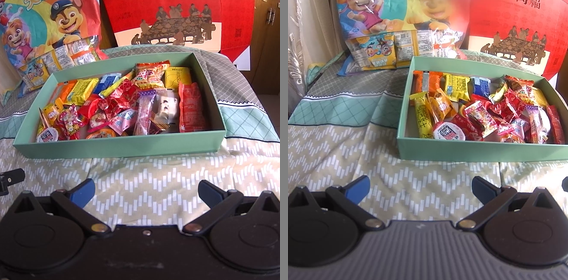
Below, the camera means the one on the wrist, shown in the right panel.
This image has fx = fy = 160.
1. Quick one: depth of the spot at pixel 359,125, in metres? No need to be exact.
0.28 metres
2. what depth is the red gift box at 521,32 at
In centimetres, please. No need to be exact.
38 centimetres
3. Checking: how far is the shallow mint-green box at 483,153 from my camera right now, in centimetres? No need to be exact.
23 centimetres
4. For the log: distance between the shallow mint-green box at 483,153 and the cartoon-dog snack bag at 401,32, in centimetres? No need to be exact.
34 centimetres
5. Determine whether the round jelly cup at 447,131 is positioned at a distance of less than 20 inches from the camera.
yes
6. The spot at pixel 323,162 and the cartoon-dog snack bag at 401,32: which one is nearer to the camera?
the spot at pixel 323,162
